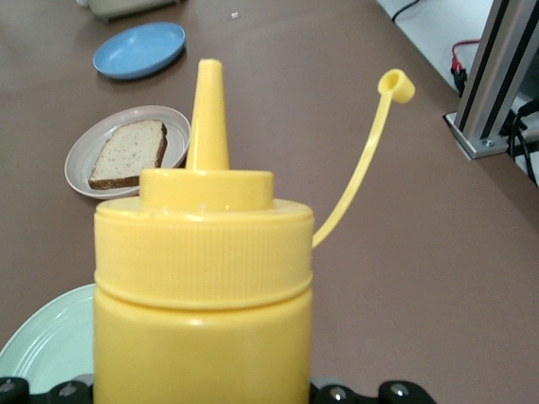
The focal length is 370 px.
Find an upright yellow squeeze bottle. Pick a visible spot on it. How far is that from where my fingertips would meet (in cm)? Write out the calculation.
Where the fingertips would meet: pixel (214, 354), depth ≈ 16.4 cm
Upright yellow squeeze bottle: pixel (203, 304), depth ≈ 7.5 cm
Ahead = object depth − fingertip depth = 7.5 − 16.4 = -8.9 cm
Right of the fingertips ≈ 0.4 cm
Down from the fingertips ≈ -4.3 cm
Distance = √(ahead² + right² + down²) = √((-8.9)² + 0.4² + (-4.3)²) = 9.9 cm
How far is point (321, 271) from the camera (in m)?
0.387
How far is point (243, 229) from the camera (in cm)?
7.5
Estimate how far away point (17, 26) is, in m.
1.046
